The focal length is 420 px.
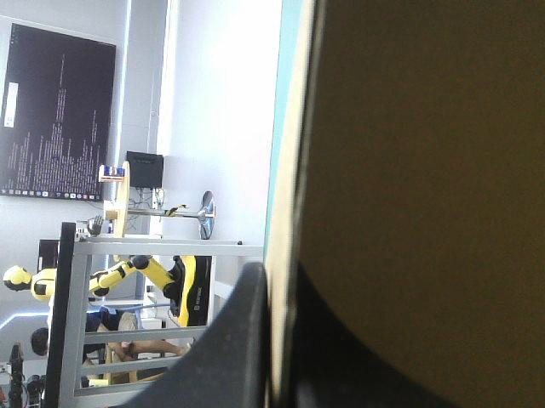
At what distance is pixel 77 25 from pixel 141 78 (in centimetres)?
87.5

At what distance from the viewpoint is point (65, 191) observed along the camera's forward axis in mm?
4810

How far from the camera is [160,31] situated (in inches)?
206.06

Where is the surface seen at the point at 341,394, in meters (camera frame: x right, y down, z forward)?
(0.010, 0.030, 0.060)

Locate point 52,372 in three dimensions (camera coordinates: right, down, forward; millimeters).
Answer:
(-891, 783, 1749)

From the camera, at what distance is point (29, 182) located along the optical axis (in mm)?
4672

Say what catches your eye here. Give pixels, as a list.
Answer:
- board [426,169]

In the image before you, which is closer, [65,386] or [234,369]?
[234,369]

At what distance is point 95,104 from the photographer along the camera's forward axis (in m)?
4.926

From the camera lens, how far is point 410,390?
6.2cm

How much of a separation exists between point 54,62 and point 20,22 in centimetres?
50.4

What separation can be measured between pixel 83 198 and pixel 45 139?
0.764m

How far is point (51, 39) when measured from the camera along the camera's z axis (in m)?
4.700

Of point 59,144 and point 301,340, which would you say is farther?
point 59,144

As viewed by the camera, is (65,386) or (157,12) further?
(157,12)

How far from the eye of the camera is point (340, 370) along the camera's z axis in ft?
0.221

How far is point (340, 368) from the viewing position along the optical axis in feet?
0.223

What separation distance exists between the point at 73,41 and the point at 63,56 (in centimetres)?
21.6
